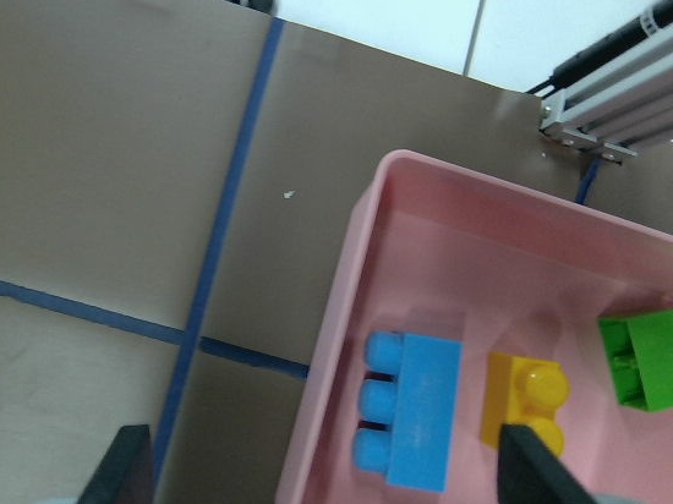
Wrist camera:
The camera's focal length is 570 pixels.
<question>How far apart are the fingertips and the blue block located at <416, 404>? Answer in a sentence.</question>
<answer>The blue block located at <416, 404> is located 219 millimeters from the end effector's fingertips.</answer>
<question>i need the depth for the yellow block located at <527, 389>
Answer in a sentence.</question>
<answer>The yellow block located at <527, 389> sits 348 millimeters from the camera.</answer>
<question>Q: lateral offset of the yellow block located at <527, 389> from the end effector's fingertips. Answer in a sentence.</question>
<answer>The lateral shift required before the jaws line up with the yellow block located at <527, 389> is 135 millimeters right.</answer>
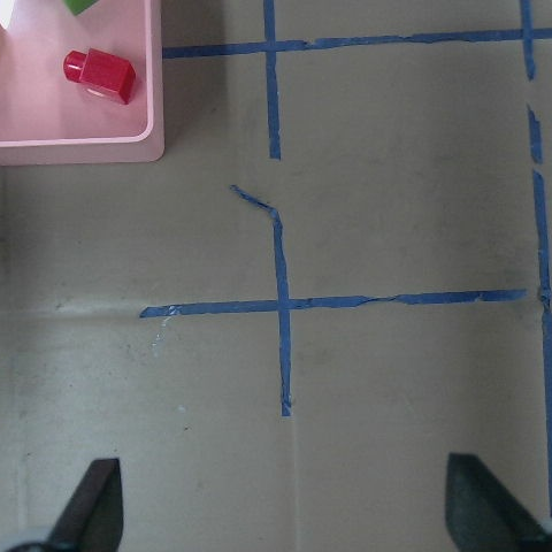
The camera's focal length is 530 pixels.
<question>How far apart are the fingertips and the red block located at <105, 74>? Answer in a sentence.</question>
<answer>The red block located at <105, 74> is located 401 millimeters from the end effector's fingertips.</answer>
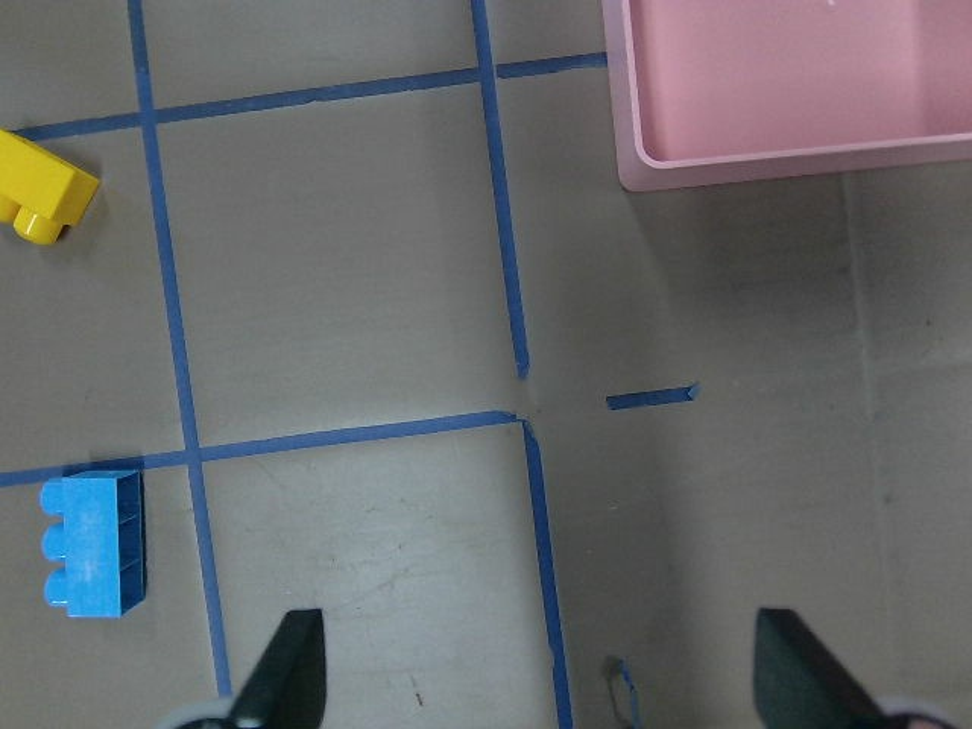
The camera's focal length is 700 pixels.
<question>How far apart are the fingertips and the blue block located at <99, 538>? Answer in a sentence.</question>
<answer>The blue block located at <99, 538> is located 420 millimeters from the end effector's fingertips.</answer>
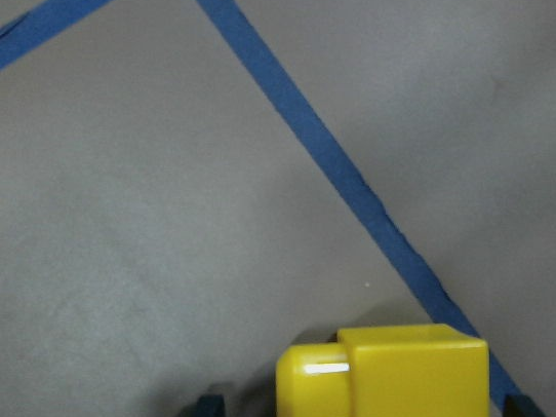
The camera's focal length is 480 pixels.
<question>How far apart are the fingertips and the yellow block located at <397, 392>? Answer in a sentence.</question>
<answer>The yellow block located at <397, 392> is located 37 millimeters from the end effector's fingertips.</answer>
